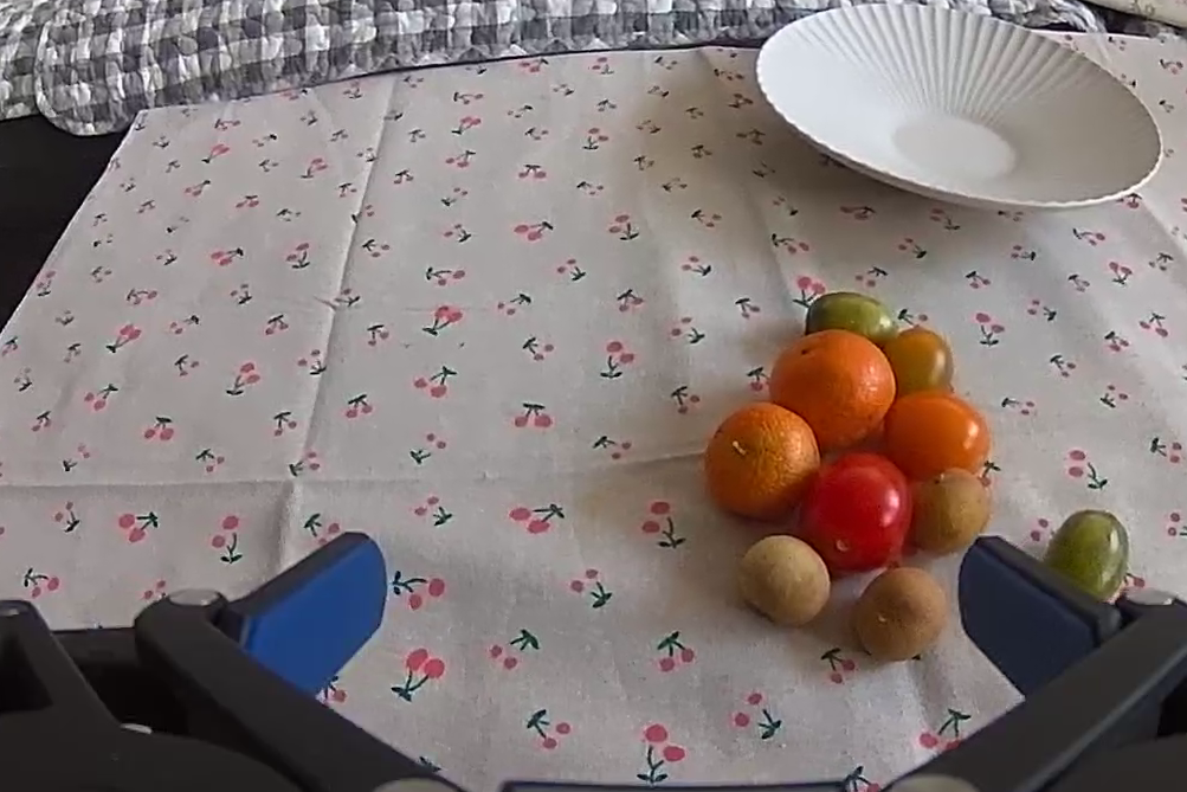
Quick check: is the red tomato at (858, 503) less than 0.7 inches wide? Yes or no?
no
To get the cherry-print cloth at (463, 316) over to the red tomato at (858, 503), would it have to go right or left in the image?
right
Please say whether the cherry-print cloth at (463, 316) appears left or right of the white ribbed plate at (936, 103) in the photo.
left
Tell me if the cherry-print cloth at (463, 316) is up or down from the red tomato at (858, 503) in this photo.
up
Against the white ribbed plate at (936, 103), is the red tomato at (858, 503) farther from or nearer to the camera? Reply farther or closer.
closer
